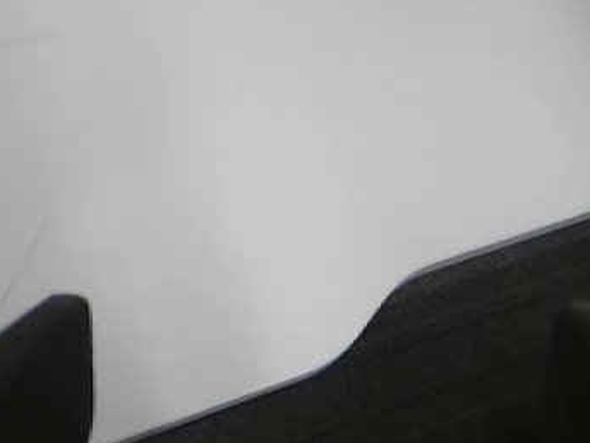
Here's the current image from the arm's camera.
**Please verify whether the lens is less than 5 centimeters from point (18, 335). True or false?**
false

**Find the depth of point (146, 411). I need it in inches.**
13.1 inches

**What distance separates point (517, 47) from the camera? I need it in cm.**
37.7 centimeters

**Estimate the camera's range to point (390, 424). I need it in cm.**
96.8 centimeters

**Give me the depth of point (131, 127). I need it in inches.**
14.4 inches

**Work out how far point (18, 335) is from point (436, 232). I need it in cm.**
26.7 centimeters

